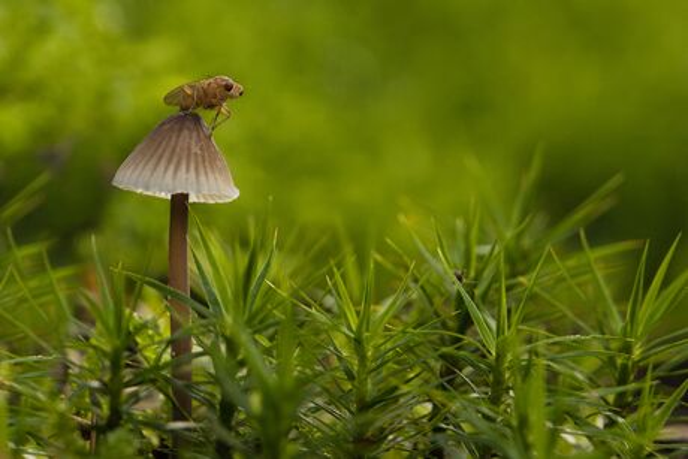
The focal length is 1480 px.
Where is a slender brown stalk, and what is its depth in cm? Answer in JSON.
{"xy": [178, 307], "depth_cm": 13.3}
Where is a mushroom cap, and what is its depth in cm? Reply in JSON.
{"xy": [178, 163], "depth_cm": 13.2}
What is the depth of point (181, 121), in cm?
13.5
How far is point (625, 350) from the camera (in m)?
0.137
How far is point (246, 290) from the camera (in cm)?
12.9
